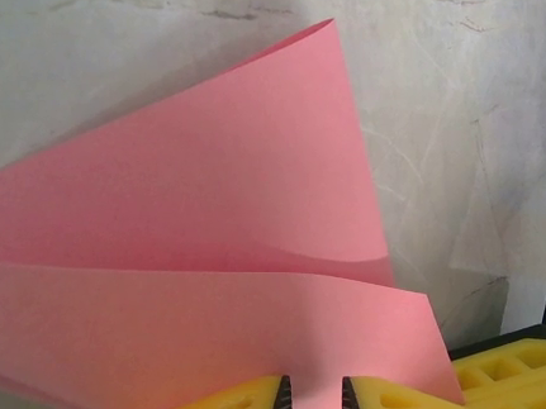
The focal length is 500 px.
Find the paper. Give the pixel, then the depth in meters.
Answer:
[169,237], 0.078 meters

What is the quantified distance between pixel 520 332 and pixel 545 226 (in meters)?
0.050

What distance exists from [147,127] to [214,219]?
1.8cm

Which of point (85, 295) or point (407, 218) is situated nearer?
point (85, 295)

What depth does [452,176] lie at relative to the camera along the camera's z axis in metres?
0.130

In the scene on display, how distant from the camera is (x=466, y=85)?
5.00 inches

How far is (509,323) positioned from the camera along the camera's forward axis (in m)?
0.168

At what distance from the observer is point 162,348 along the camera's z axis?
0.254 feet

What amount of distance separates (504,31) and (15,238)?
5.11 inches

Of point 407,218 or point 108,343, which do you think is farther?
point 407,218

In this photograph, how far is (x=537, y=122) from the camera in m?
0.155

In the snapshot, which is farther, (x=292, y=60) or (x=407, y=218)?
(x=407, y=218)

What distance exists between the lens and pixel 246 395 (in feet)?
0.262

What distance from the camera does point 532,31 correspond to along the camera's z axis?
14.4 centimetres

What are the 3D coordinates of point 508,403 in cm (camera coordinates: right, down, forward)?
(5.5, 4.6, 11.0)

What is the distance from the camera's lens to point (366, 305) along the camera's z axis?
0.096 metres

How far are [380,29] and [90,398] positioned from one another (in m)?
0.087

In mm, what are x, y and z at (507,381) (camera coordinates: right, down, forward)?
(58, 44, 118)
